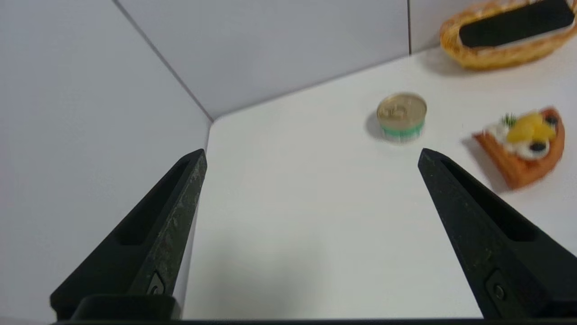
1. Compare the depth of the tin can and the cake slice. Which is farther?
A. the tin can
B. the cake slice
A.
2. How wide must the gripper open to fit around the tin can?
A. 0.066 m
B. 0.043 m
A.
